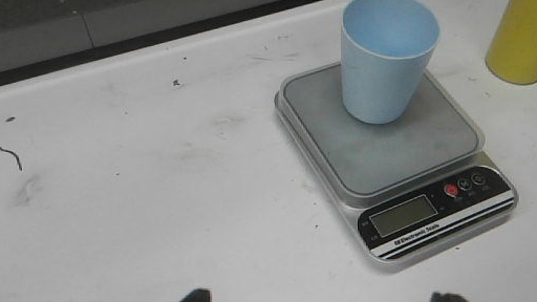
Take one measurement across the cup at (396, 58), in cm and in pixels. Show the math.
Real size: about 6.7 cm
Edge pixels: (341, 58), (429, 58)
Size in pixels = 429 - 341 = 88 px
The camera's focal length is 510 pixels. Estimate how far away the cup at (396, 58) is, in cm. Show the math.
Distance from the camera = focal length * real size / size in pixels = 510 * 6.7 / 88 = 38.8 cm
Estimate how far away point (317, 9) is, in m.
0.584
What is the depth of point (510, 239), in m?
0.435
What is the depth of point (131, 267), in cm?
39.2
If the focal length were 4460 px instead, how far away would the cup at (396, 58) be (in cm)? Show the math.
Distance from the camera = focal length * real size / size in pixels = 4460 * 6.7 / 88 = 339.6 cm
